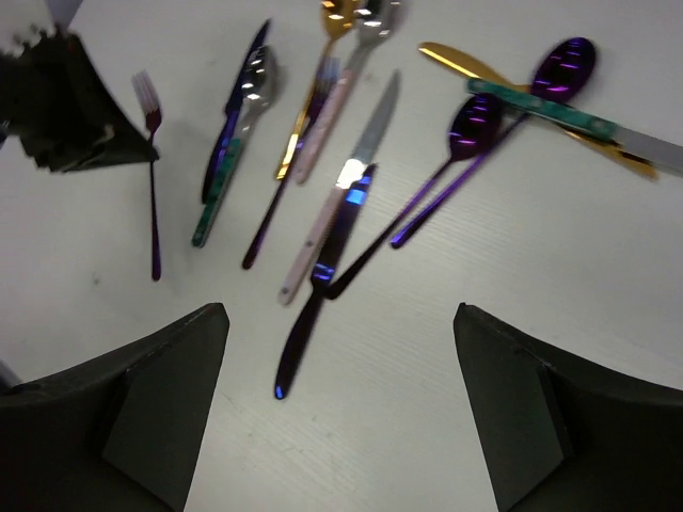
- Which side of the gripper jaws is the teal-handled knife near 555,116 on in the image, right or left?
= right
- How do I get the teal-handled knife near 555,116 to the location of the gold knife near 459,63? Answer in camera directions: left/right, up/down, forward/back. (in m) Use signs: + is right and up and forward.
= [-0.058, 0.062, 0.049]
